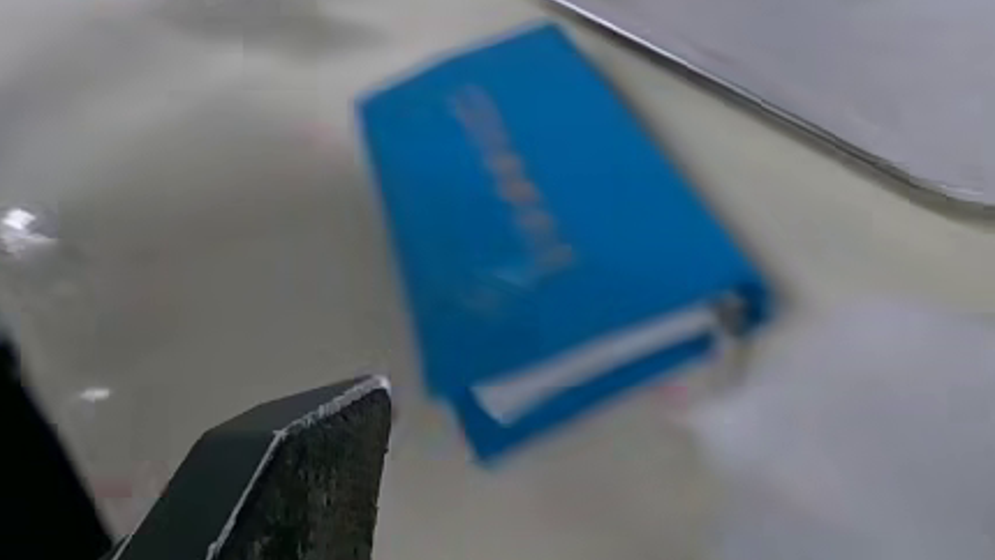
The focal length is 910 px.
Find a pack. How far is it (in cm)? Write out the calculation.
Location: (547, 220)
Edges: (401, 289), (676, 166)
Size in pixels = √((676 - 401)² + (289 - 166)²) = 301 px
Real size ≈ 8.3 cm
Depth = focal length · real size / size in pixels = 910 · 8.3 / 301 = 25.1 cm
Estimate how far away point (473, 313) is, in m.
0.232
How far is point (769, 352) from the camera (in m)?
0.222
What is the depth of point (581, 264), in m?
0.235
